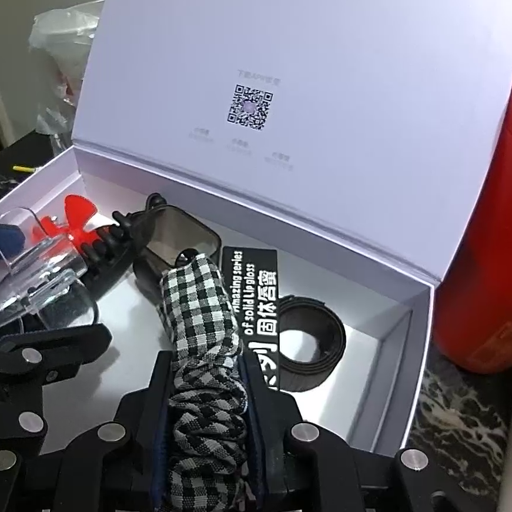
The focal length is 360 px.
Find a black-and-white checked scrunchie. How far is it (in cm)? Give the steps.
Location: (203, 371)
Opposite edges: (168, 397), (247, 402)
Span in pixels = sqrt((247 - 168)^2 + (402 - 397)^2) = 79 px
Real span ≈ 2.1 cm
Distance from the camera = focal length * real span / span in pixels = 360 * 2.1 / 79 = 9.6 cm
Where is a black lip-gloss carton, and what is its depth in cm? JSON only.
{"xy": [262, 301], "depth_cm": 15.1}
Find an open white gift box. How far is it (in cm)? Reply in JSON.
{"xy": [403, 348], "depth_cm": 14.5}
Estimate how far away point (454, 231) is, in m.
0.132
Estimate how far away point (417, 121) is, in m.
0.126
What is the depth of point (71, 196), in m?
0.200
